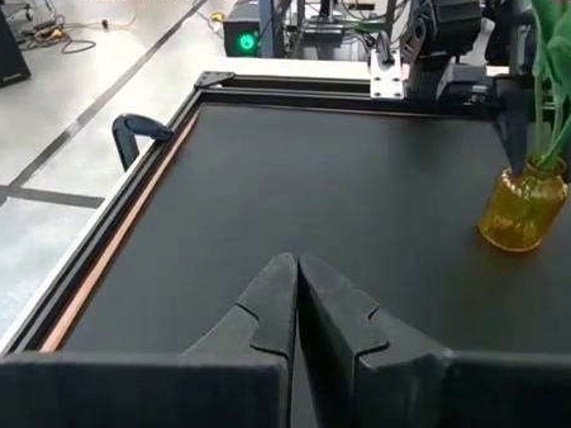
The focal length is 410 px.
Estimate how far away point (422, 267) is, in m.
0.418
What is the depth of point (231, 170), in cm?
56.1
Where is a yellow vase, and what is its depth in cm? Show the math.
Location: (529, 195)
Endpoints: (496, 187), (554, 217)
Size in the image = √((554 − 496)² + (217 − 187)²) = 65 px
Actual size ≈ 6.0 cm
Distance = focal length × actual size ÷ size in the image = 410 × 6.0 ÷ 65 = 37.8 cm
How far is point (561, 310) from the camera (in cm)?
37.0
